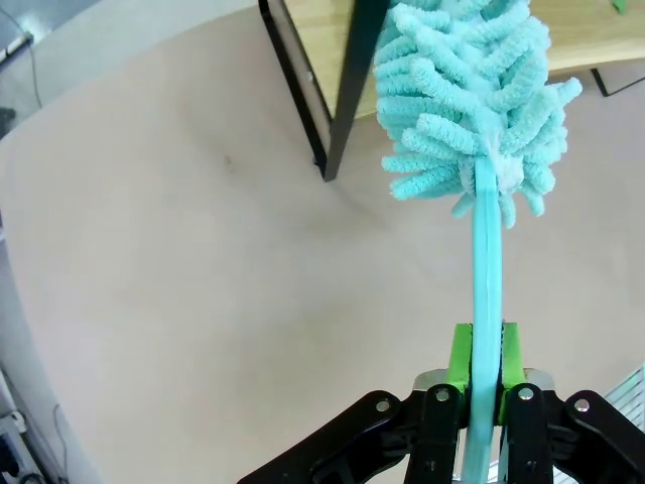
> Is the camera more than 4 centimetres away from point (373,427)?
Yep.
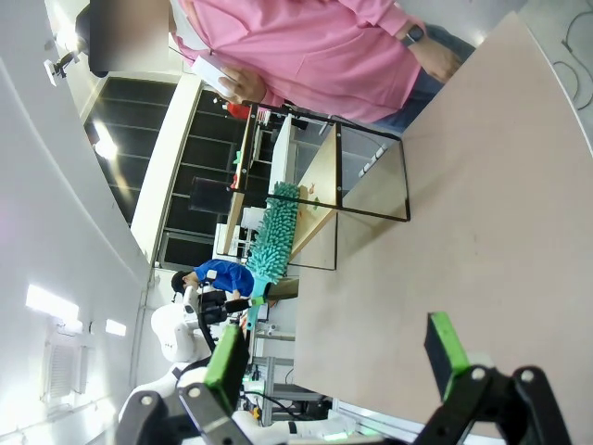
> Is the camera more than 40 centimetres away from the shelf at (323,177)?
Yep.
